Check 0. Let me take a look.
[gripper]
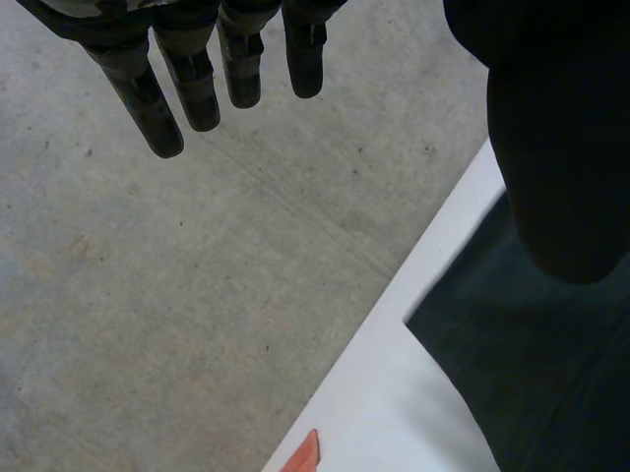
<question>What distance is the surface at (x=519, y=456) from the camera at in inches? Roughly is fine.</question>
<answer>8</answer>
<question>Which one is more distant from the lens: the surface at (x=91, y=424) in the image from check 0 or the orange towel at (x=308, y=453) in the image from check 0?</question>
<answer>surface at (x=91, y=424) in the image from check 0</answer>
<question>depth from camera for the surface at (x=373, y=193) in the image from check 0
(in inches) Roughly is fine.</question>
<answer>25</answer>
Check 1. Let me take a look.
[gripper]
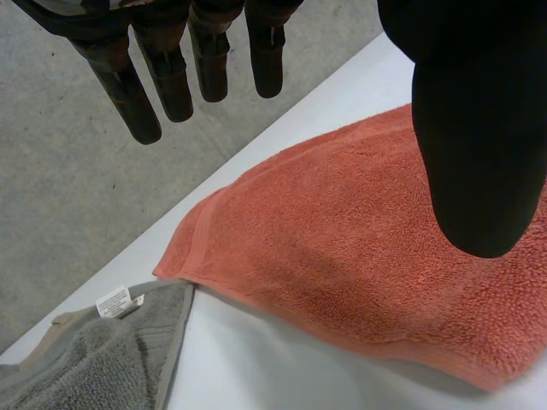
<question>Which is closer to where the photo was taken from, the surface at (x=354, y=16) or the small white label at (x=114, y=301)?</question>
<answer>small white label at (x=114, y=301)</answer>
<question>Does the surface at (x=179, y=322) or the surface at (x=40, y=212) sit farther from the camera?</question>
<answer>surface at (x=40, y=212)</answer>
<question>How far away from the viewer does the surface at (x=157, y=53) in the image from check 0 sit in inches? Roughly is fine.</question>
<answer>24</answer>
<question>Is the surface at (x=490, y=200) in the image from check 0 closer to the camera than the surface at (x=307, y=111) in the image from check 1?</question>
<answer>yes</answer>
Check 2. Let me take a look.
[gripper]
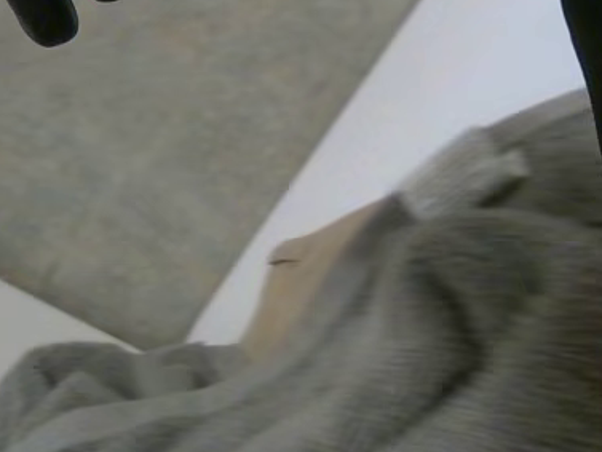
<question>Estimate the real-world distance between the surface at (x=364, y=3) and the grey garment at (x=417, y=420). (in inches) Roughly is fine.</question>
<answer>17</answer>
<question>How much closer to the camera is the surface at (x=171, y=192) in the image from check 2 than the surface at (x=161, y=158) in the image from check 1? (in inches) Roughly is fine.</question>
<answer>3</answer>
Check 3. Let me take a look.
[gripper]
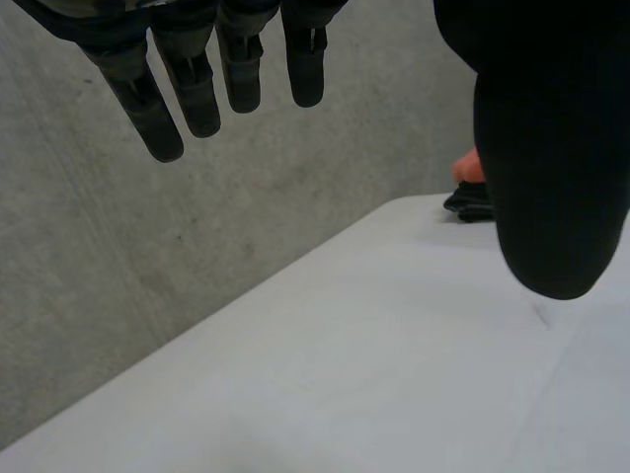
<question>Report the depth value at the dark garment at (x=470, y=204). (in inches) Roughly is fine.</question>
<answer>26</answer>
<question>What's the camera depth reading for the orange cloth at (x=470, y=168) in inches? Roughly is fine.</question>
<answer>26</answer>
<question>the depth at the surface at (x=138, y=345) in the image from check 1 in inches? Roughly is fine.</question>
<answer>10</answer>
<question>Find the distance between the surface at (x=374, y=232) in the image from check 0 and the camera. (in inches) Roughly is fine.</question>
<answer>25</answer>
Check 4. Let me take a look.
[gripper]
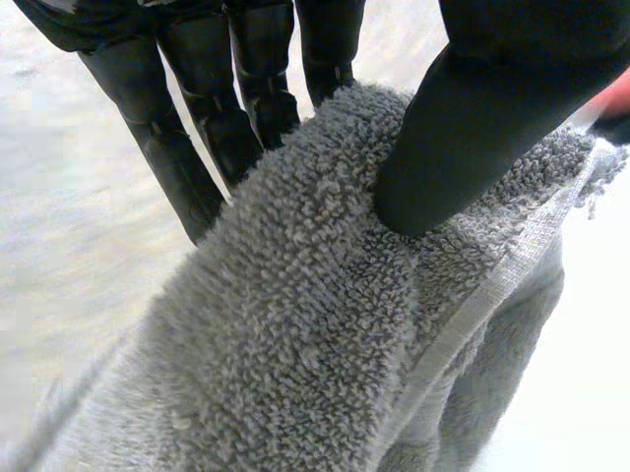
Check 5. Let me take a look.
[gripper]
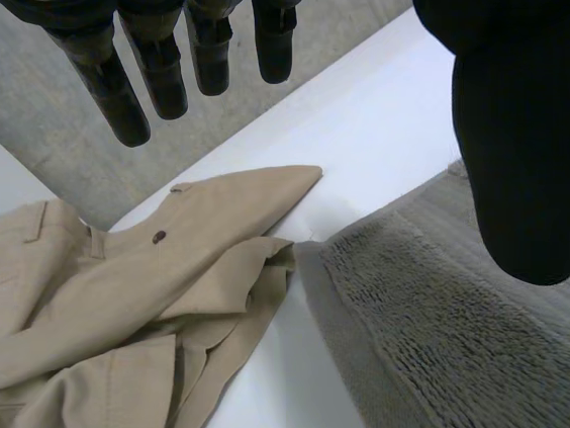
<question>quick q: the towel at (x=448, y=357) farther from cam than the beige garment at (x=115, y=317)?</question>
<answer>no</answer>
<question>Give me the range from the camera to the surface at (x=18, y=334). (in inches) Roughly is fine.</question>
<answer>9</answer>
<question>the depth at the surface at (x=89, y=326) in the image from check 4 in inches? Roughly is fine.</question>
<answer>21</answer>
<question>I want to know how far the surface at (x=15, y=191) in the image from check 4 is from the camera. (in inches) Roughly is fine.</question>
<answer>19</answer>
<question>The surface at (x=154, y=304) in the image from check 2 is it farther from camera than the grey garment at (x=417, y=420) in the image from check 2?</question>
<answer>yes</answer>
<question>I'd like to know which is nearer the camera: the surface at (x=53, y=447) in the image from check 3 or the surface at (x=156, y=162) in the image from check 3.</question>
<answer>surface at (x=53, y=447) in the image from check 3</answer>
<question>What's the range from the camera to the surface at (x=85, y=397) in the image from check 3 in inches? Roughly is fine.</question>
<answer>23</answer>
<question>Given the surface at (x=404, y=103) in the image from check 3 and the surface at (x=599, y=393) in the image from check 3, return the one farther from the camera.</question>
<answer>surface at (x=404, y=103) in the image from check 3</answer>
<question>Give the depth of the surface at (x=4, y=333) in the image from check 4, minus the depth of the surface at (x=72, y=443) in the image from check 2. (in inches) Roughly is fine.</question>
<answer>8</answer>
